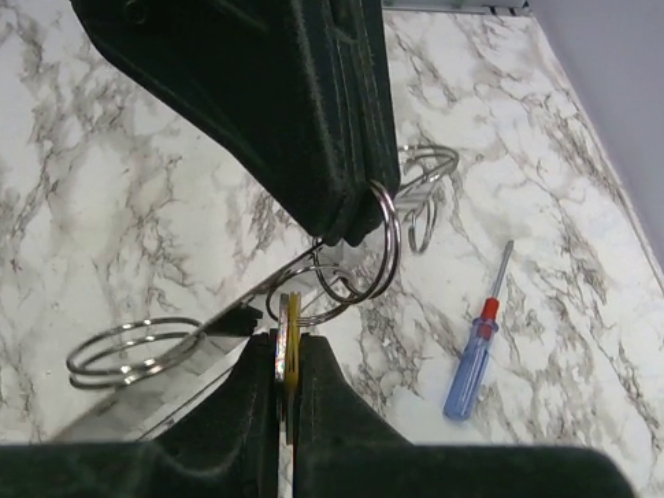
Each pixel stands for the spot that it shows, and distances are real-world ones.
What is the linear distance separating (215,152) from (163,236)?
113 mm

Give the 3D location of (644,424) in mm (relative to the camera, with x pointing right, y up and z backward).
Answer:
(282, -159, -479)

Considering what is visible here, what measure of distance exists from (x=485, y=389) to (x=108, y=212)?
0.38 meters

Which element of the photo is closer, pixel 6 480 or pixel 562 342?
pixel 6 480

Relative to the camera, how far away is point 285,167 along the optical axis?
0.327 ft

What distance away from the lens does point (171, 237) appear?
1.646 ft

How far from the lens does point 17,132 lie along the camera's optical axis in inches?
21.11

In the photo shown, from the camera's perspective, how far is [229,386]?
100mm

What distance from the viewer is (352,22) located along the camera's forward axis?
97 millimetres

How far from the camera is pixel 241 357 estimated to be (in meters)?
0.12

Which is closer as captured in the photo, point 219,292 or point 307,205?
point 307,205

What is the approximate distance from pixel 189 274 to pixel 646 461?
1.433ft

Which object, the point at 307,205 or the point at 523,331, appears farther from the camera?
the point at 523,331

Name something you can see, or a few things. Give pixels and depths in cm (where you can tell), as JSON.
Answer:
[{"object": "keys", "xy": [290, 319], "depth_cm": 11.8}, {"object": "small wire ring", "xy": [370, 240]}, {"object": "blue-and-red screwdriver", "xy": [475, 350], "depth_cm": 47.2}]

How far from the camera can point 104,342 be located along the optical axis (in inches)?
17.33

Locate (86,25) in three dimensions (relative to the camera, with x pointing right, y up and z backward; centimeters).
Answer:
(-5.5, 5.0, -12.0)

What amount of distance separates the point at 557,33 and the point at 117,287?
0.65m

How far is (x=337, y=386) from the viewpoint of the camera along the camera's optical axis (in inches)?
3.95
